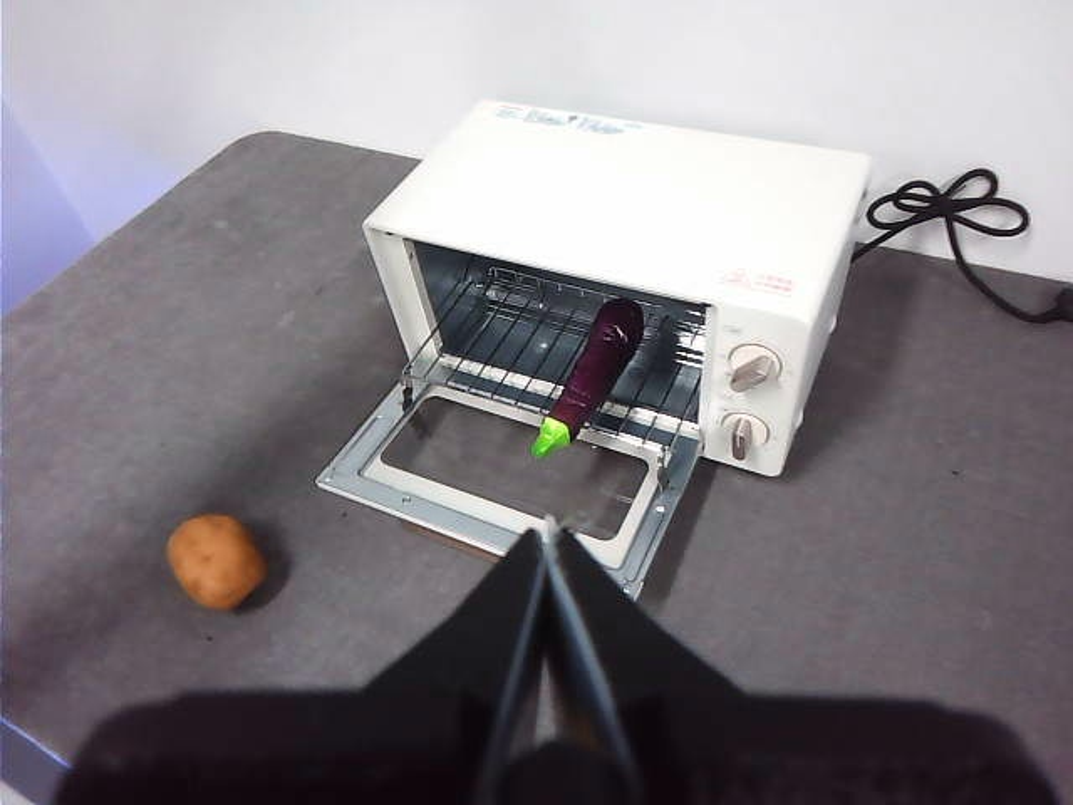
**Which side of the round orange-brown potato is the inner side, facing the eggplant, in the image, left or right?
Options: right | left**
right

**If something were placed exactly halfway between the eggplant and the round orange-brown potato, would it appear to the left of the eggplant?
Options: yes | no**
yes

